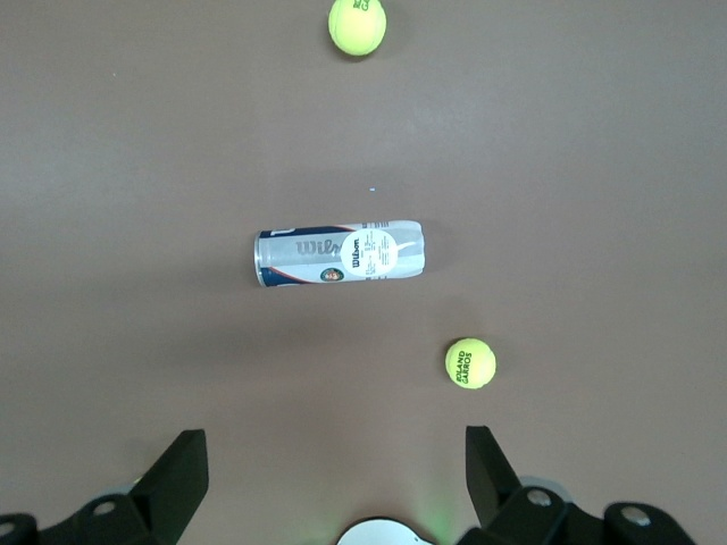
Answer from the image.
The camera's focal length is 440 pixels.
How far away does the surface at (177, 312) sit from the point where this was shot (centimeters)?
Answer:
The surface at (177, 312) sits about 63.5 centimeters away.
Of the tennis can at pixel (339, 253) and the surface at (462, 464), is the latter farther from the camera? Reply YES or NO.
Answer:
YES
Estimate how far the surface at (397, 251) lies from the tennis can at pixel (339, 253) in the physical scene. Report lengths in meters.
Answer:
It's about 0.072 meters.
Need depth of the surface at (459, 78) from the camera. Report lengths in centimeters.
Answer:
Close to 56.8 centimeters.
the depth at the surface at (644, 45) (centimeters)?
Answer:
The camera is 55.9 centimeters from the surface at (644, 45).
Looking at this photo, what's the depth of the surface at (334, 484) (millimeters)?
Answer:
Around 695 millimeters.
